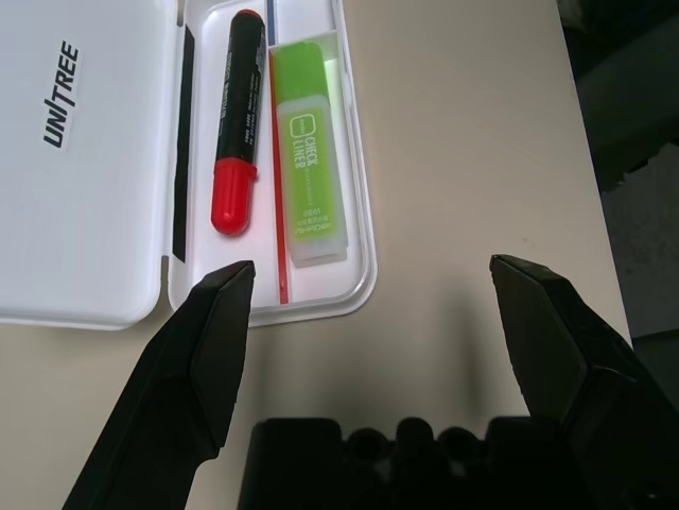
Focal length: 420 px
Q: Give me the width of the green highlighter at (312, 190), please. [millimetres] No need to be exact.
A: Width-wise, the green highlighter at (312, 190) comes in at 24 mm.
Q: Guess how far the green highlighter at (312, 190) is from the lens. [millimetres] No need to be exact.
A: From where the picture was taken, the green highlighter at (312, 190) is about 179 mm away.
